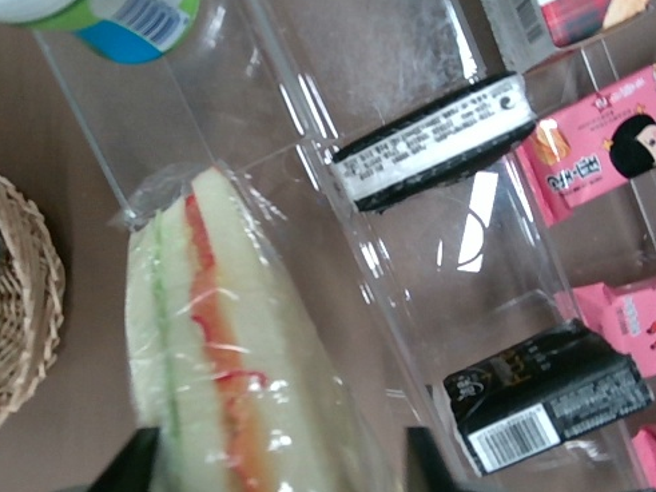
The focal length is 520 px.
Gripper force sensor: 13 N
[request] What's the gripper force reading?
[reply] The gripper force reads 13 N.
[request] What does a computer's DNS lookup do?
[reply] Turns domain names into IP addresses
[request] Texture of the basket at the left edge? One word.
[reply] Woven
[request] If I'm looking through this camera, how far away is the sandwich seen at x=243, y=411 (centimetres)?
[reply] 13.4
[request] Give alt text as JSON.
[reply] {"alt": "A wrapped sandwich and small packaged snacks in clear plastic compartments, with a wicker basket at the left, seen from a gripper camera."}
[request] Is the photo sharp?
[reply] No, it looks somewhat soft and blurry.
